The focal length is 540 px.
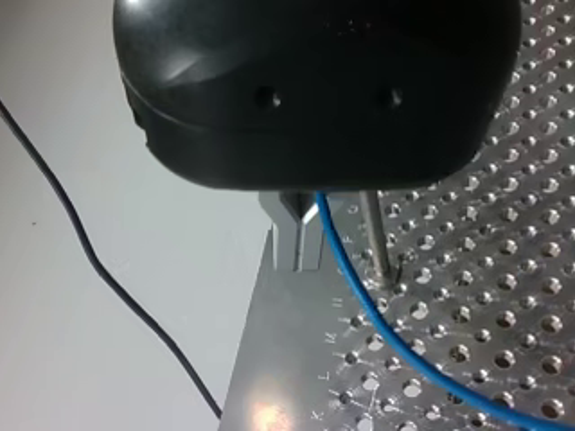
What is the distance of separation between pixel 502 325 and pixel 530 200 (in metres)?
0.074

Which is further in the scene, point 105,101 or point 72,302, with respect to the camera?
point 105,101

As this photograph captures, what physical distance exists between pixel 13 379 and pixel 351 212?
98.1cm

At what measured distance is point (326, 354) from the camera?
283mm

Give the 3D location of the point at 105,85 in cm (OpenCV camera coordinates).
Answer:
(-46.5, -33.2, 138.2)

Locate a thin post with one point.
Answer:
(378, 237)

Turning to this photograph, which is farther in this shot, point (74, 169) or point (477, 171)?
point (74, 169)

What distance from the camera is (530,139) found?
32.4 cm

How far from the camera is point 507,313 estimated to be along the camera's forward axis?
273 millimetres

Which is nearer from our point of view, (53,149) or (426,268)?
(426,268)

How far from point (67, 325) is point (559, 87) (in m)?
1.002

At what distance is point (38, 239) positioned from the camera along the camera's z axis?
4.012 feet

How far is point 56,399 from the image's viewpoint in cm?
99.4

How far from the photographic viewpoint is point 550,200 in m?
0.300

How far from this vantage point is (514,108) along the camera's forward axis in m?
0.337

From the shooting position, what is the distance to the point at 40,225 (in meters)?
1.246

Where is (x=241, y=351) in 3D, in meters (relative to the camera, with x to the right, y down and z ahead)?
(-0.025, 0.074, 0.294)

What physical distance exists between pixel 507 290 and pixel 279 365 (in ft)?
0.403
